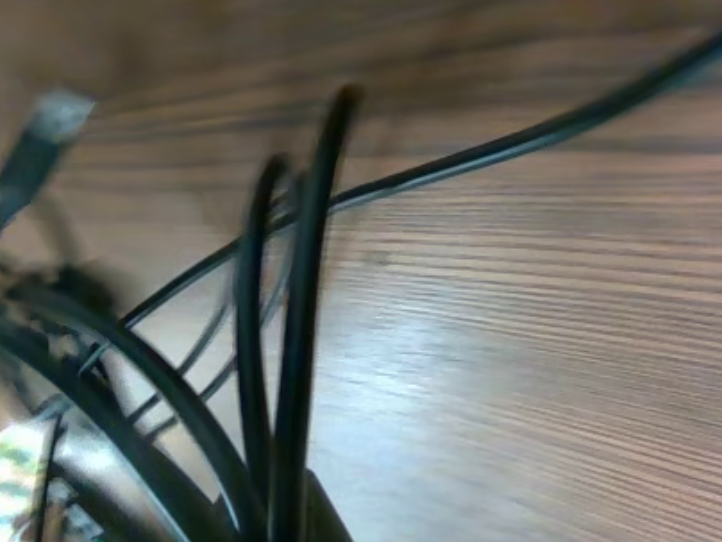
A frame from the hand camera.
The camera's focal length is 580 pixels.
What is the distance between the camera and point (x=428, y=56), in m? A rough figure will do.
Somewhere near 0.13 m.
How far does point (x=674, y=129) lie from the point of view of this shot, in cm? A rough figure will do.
Around 10 cm.
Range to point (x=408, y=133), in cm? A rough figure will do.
Roughly 14 cm.
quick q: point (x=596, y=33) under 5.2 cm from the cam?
no
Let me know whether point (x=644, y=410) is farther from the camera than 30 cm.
no
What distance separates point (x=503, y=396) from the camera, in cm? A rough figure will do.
Point (x=503, y=396) sits about 16 cm away.
